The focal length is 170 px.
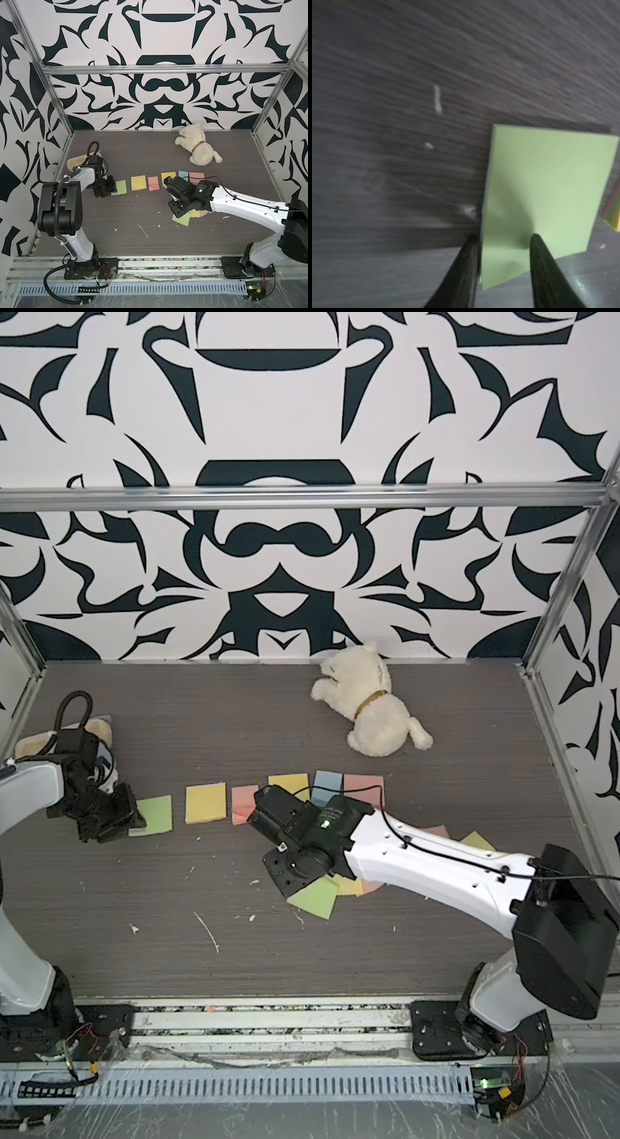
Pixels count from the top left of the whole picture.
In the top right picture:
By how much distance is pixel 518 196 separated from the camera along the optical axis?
0.265 feet

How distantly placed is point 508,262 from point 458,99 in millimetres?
85

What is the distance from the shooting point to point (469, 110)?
0.071 meters

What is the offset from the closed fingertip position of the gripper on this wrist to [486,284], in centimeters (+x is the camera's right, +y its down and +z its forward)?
(-0.7, 2.2, 0.4)

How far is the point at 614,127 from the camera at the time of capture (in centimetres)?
8.5

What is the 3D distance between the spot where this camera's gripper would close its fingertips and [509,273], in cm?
1.9

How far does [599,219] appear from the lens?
0.117 m

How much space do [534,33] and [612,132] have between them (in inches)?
2.82

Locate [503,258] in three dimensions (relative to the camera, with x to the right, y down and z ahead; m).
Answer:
(0.021, 0.053, 0.093)

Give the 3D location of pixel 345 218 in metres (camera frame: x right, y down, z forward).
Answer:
(-0.047, 0.024, 0.082)

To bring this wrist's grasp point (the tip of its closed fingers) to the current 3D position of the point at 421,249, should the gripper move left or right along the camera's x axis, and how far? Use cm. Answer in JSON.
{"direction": "left", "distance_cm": 4.1}

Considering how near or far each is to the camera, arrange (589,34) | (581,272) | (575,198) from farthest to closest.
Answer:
(581,272) → (575,198) → (589,34)

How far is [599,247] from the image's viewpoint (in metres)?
0.132

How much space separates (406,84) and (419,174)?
0.034 m

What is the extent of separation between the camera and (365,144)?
2.81 inches

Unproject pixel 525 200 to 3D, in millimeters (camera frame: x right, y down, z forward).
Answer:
(30, 22, 82)

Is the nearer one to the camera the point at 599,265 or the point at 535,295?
the point at 535,295

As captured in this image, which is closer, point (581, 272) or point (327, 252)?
point (327, 252)

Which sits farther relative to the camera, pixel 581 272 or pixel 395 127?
pixel 581 272

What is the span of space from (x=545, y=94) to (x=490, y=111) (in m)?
0.027

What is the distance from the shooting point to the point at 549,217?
0.088 meters

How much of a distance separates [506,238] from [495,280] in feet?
0.092

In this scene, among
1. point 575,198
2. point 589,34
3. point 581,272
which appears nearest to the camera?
point 589,34

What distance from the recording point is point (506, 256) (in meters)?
0.093

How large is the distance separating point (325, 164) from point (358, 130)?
0.054 feet

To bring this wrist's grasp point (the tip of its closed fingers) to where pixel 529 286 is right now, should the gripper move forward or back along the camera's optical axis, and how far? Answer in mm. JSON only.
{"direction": "forward", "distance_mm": 35}

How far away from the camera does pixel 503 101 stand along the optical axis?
7.1 centimetres
